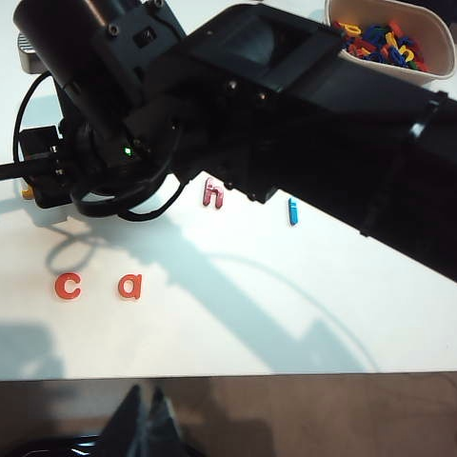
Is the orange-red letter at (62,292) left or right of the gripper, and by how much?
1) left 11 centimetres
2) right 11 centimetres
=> 1
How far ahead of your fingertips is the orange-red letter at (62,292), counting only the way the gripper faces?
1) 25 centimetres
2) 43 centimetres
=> 1
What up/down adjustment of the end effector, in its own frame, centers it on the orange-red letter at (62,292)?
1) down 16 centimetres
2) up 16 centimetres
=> 1
